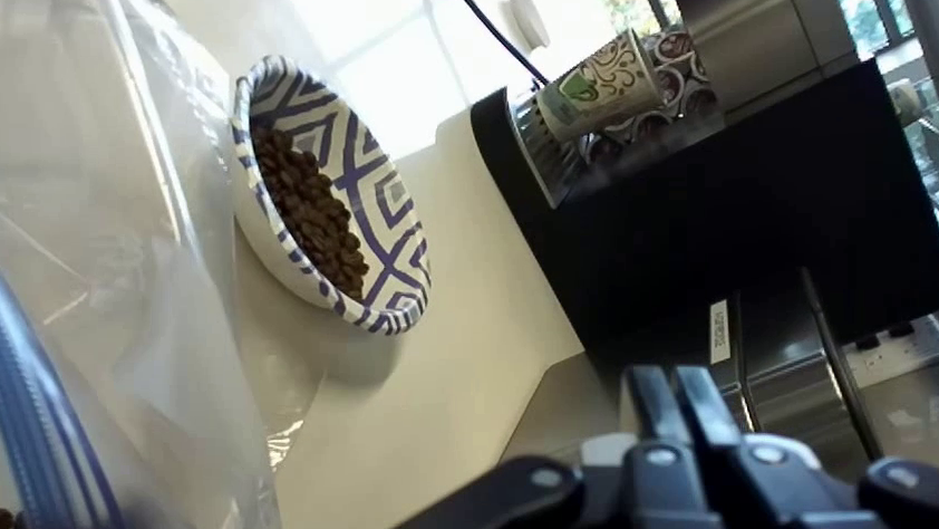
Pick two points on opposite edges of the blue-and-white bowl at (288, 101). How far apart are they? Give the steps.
Actual size ≈ 14.0 cm
Edges: (236, 83), (408, 328)
Apparent size = √((408 - 236)² + (328 - 83)²) = 299 px
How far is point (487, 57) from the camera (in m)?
0.877
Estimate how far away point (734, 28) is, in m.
0.757
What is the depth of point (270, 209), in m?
0.348
